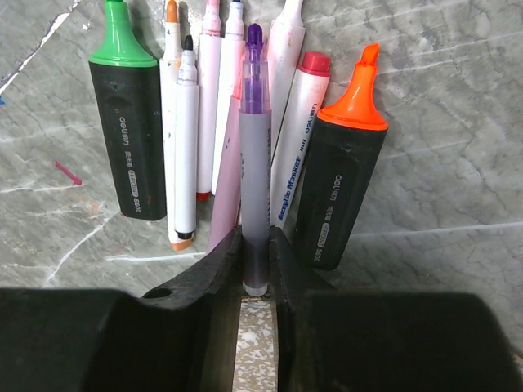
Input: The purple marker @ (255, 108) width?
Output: 1 cm
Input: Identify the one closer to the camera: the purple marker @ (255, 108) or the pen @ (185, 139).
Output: The purple marker
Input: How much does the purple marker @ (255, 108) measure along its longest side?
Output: 11 cm
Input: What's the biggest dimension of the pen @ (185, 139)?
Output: 9 cm
